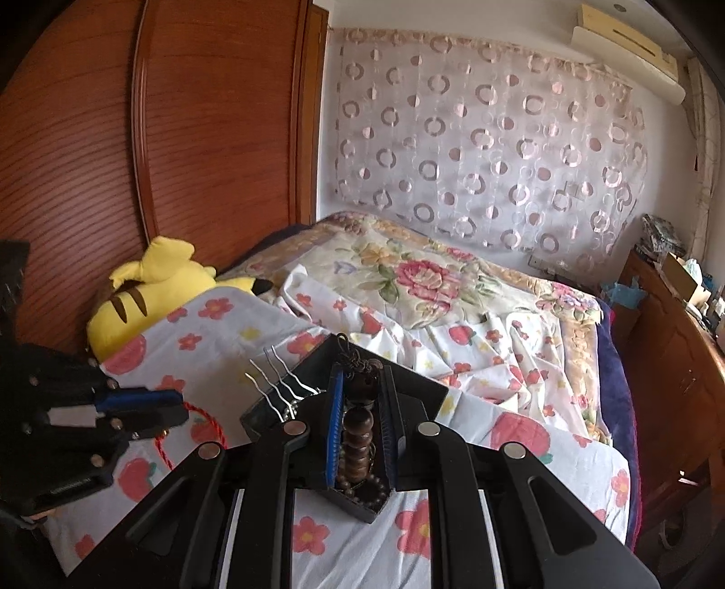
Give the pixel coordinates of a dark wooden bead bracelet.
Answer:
(358, 435)

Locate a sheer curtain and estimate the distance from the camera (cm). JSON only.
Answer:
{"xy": [476, 136], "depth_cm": 146.2}

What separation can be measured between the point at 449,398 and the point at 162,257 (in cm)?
65.2

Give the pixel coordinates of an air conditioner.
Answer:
(630,50)

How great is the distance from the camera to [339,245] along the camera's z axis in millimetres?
1108

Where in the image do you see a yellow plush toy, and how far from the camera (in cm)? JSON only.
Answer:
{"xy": [150, 295], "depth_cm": 53.9}

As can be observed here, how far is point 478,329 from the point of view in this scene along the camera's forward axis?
80.2cm

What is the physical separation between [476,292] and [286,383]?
0.909m

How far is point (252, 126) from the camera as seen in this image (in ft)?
2.729

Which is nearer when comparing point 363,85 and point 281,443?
point 281,443

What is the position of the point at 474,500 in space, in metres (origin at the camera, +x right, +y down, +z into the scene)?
(0.027, 0.046, 0.050)

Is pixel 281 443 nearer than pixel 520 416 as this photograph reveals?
Yes

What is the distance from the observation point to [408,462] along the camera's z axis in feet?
0.231

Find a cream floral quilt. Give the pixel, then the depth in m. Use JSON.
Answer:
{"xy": [408, 281], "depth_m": 0.988}

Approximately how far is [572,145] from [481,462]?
199.9 centimetres

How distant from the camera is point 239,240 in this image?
1.025 meters

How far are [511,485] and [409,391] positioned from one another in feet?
0.631

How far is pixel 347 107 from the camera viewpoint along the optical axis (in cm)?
170.7

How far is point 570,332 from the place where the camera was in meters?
0.807

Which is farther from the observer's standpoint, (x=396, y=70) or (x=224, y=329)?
(x=396, y=70)

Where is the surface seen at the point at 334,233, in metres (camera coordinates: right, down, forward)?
(-0.117, -0.318, 1.194)

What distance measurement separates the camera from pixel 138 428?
0.105 m

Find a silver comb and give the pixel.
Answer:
(292,413)
